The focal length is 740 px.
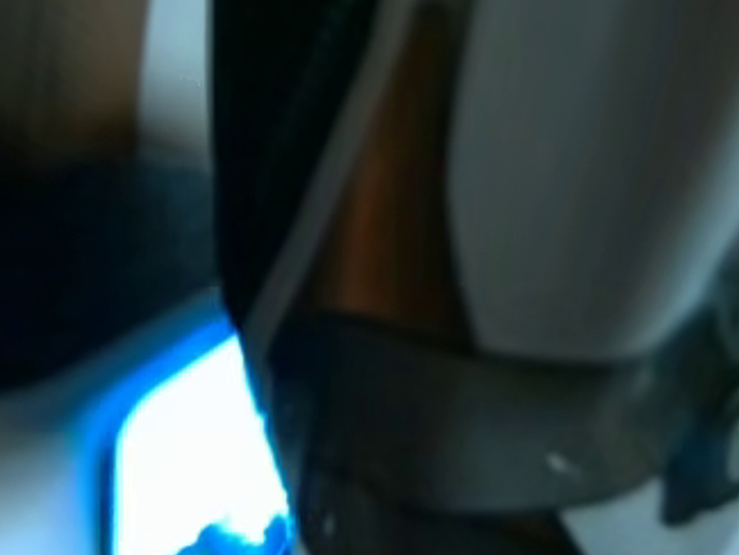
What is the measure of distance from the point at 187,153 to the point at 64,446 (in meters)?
0.125

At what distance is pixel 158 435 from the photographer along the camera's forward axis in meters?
0.147

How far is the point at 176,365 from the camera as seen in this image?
14.3 cm

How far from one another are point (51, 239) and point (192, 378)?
5.0 cm

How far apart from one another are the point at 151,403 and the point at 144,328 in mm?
14

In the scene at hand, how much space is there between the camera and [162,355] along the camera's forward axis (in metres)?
0.140

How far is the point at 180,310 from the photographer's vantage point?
0.146m

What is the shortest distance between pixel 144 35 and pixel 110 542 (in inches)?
5.73

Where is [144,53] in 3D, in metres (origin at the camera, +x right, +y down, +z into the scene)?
(-0.068, -0.068, 0.224)

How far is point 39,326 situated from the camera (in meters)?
0.138

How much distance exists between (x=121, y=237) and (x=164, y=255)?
0.013 meters

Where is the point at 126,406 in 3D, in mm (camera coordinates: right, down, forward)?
(-44, 23, 134)

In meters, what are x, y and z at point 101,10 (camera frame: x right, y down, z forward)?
(-0.074, -0.074, 0.203)

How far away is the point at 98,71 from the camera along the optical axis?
211mm

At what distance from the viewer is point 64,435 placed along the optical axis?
12.4cm

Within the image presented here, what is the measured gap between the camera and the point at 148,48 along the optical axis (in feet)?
0.730

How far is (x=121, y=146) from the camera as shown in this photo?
0.234m

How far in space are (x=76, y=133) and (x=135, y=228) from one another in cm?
5.5
